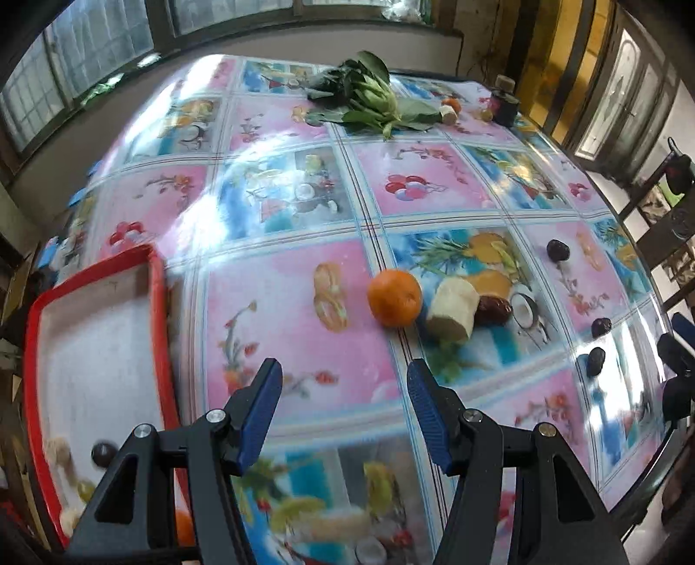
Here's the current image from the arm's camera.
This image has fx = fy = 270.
Which is further into the scene, pixel x=420, y=389 or pixel x=424, y=518?
It's pixel x=424, y=518.
Is pixel x=491, y=262 farther from the camera than pixel x=405, y=317, or is it the other way around?
Pixel x=491, y=262 is the more distant one.
Let me know the depth of pixel x=526, y=154. [inches]
Maybe 11.8 inches.
How far is pixel x=213, y=322 from me, looking through this camera? [inches]
It's about 7.0 inches away.
Estimate depth: pixel x=241, y=227. [inches]
8.6 inches, roughly.
distance pixel x=213, y=322 and pixel x=424, y=518
[inches]
Somewhere around 7.8 inches.
